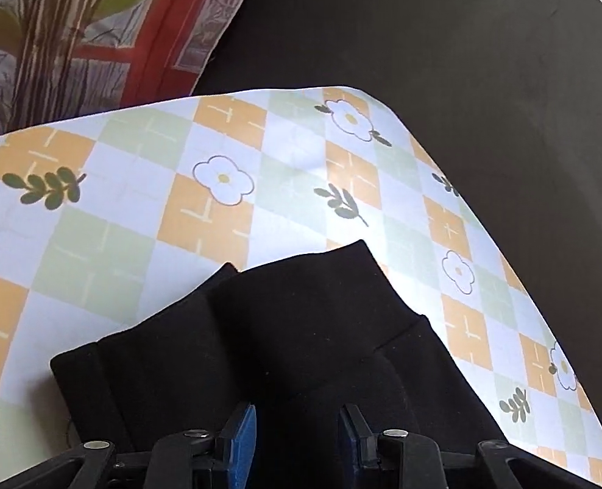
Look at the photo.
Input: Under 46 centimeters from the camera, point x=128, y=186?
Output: Yes.
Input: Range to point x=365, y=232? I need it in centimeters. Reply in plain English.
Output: Point x=365, y=232 appears at a camera distance of 32.9 centimeters.
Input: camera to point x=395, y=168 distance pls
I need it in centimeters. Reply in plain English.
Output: Measured from the camera, point x=395, y=168 is 40.6 centimeters away.
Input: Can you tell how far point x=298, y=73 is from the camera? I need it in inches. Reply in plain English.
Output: Point x=298, y=73 is at a depth of 33.5 inches.
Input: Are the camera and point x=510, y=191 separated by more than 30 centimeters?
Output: Yes.
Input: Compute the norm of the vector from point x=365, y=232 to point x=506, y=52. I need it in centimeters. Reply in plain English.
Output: Point x=506, y=52 lies at a distance from point x=365, y=232 of about 45.9 centimeters.
